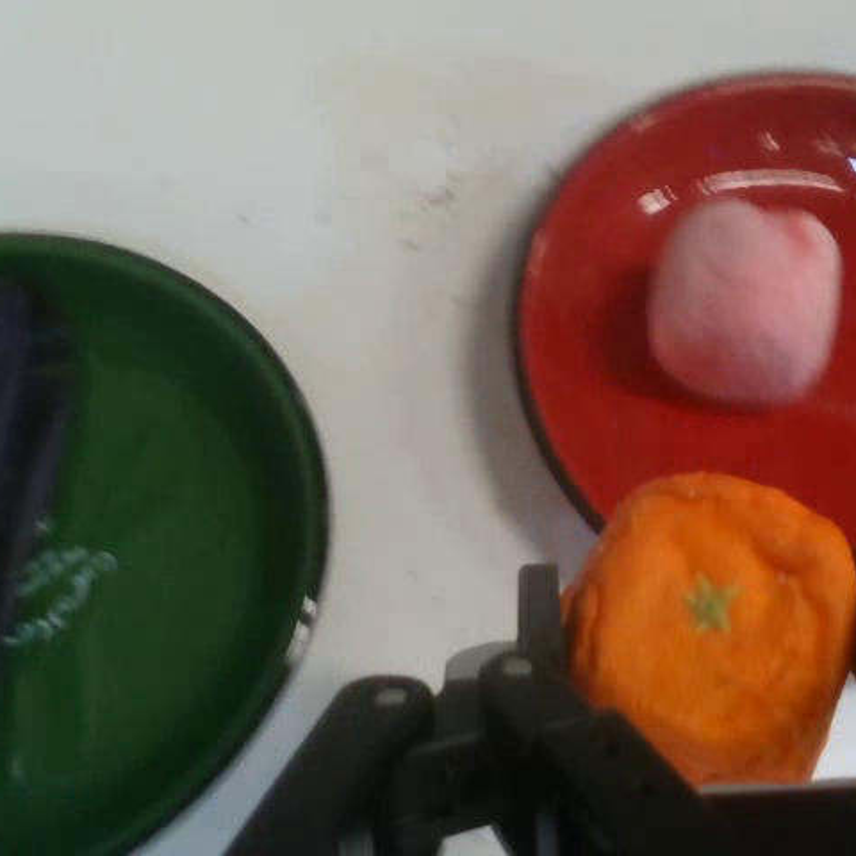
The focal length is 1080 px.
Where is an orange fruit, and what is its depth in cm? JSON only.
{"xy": [710, 607], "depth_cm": 15.9}
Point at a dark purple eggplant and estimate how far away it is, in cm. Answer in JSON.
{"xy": [0, 391], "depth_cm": 35.3}
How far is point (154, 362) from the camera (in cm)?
38.6
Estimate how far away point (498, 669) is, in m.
0.13
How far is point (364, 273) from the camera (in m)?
0.42
